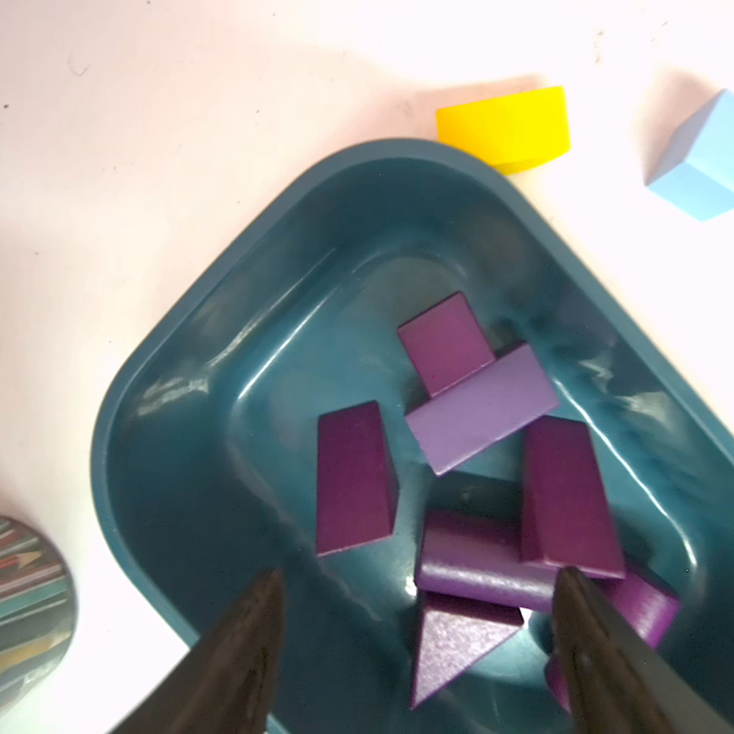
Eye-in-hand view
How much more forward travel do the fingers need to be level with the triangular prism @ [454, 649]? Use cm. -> 3.7 centimeters.
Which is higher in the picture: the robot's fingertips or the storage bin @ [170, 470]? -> The storage bin @ [170, 470].
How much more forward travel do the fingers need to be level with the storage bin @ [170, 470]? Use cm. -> 6.0 centimeters.
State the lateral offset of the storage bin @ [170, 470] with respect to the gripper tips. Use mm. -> Left by 95 millimeters.
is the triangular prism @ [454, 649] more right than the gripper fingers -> Yes.
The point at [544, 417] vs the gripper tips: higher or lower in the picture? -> Higher.
